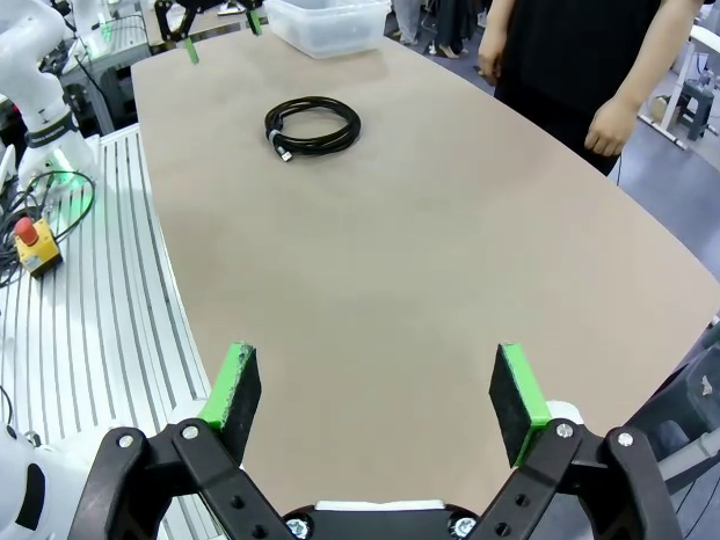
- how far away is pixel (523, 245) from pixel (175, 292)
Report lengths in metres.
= 0.490
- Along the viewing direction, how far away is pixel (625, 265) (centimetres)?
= 43.8
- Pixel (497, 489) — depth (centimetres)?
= 28.8
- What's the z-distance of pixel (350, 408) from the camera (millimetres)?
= 336
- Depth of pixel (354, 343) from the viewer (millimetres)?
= 377
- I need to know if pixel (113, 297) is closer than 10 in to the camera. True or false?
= false
